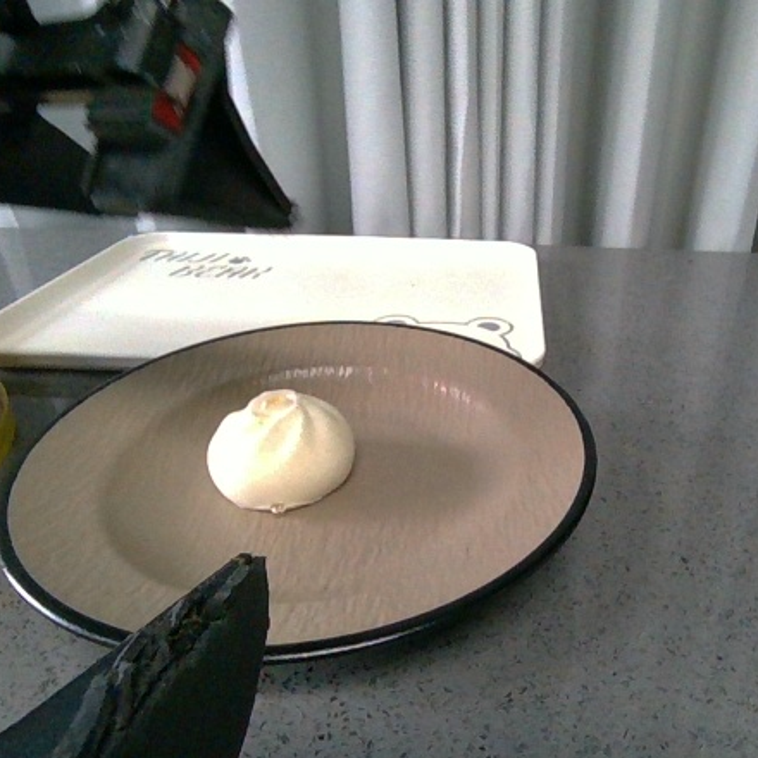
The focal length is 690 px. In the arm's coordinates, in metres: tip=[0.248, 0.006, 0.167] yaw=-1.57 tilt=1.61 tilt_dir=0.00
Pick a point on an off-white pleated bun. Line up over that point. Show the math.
Off-white pleated bun: at (278, 452)
Going straight down, the gripper lands: below the image
Offset right in the image: about -0.086 m
Offset up in the image: about 0.150 m
Image right, in the arm's axes = (cos(yaw), sin(yaw)) = (cos(-1.57), sin(-1.57)) = (0.001, -1.000)
Image up, in the arm's axes = (-sin(yaw), cos(yaw)) = (1.000, 0.001)
Move = offset right * image right + offset up * image up = -0.086 * (0.001, -1.000) + 0.150 * (1.000, 0.001) = (0.150, 0.086) m
New position = tip + move = (0.248, 0.006) + (0.150, 0.086) = (0.398, 0.092) m
Length of the move = sqrt(0.150^2 + 0.086^2) = 0.173 m
Lined up before the move (within 0.02 m)? 0.173 >= 0.02, so no
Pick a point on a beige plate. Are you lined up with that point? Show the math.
Beige plate: at (440, 465)
Going straight down, the gripper lands: below the image
Offset right in the image: about -0.026 m
Offset up in the image: about 0.183 m
Image right, in the arm's axes = (cos(yaw), sin(yaw)) = (cos(-1.57), sin(-1.57)) = (0.001, -1.000)
Image up, in the arm's axes = (-sin(yaw), cos(yaw)) = (1.000, 0.001)
Move = offset right * image right + offset up * image up = -0.026 * (0.001, -1.000) + 0.183 * (1.000, 0.001) = (0.183, 0.026) m
New position = tip + move = (0.248, 0.006) + (0.183, 0.026) = (0.431, 0.032) m
Length of the move = sqrt(0.183^2 + 0.026^2) = 0.185 m
Lined up (within 0.02 m)? 0.185 >= 0.02, so no
